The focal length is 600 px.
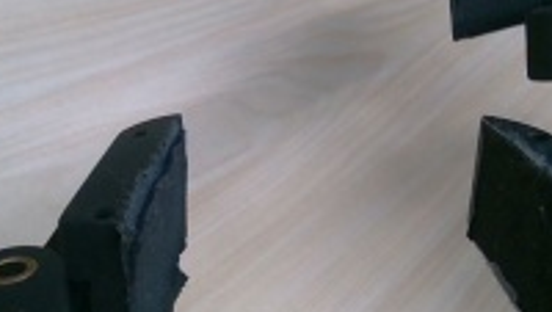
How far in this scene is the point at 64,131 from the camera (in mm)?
236

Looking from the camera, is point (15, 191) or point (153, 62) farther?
point (153, 62)

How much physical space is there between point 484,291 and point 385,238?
67 mm

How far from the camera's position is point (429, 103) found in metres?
0.369

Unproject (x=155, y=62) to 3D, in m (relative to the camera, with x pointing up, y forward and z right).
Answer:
(0.043, 0.273, -0.055)

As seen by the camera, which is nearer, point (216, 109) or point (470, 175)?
point (216, 109)

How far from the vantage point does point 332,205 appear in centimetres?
29.1

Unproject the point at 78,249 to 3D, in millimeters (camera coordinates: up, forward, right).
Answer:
(-11, 74, -24)

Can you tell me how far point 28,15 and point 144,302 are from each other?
206 mm

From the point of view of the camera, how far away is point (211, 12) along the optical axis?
1.000 feet

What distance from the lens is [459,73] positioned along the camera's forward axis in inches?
15.84

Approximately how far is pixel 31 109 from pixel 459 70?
0.924 ft

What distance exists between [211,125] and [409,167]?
0.122m

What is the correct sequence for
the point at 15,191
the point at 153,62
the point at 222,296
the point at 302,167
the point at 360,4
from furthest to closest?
1. the point at 360,4
2. the point at 302,167
3. the point at 153,62
4. the point at 222,296
5. the point at 15,191

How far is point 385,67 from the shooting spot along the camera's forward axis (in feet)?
1.185

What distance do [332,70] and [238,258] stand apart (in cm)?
13.1

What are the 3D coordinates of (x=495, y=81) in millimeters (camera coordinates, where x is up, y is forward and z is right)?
(53, 422, 156)

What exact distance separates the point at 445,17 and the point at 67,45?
27.7 cm

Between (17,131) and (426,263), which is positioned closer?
(17,131)

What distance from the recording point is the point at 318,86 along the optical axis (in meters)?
0.323

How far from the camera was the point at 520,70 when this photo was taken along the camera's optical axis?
0.449 meters

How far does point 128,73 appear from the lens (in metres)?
0.263

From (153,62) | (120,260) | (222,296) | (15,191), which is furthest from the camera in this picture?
(153,62)
